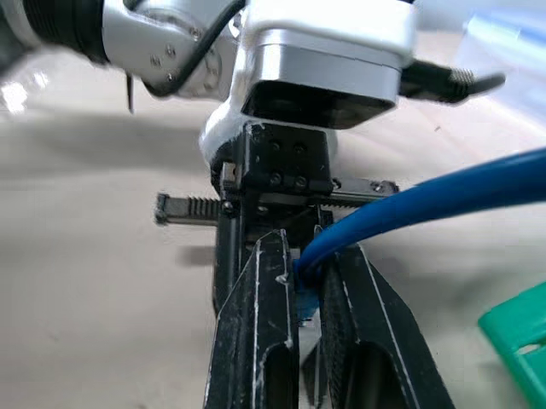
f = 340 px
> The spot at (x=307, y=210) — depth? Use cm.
Looks like 13.7 centimetres.
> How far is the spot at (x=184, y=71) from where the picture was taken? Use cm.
Roughly 15.8 centimetres.
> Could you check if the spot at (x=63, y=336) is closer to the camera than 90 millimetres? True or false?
False
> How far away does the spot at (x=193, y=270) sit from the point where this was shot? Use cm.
The camera is 14.6 centimetres from the spot at (x=193, y=270).
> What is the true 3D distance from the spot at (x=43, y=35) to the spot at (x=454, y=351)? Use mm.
About 239 millimetres, straight-line.
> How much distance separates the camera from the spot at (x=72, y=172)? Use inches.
Estimated at 7.4 inches.
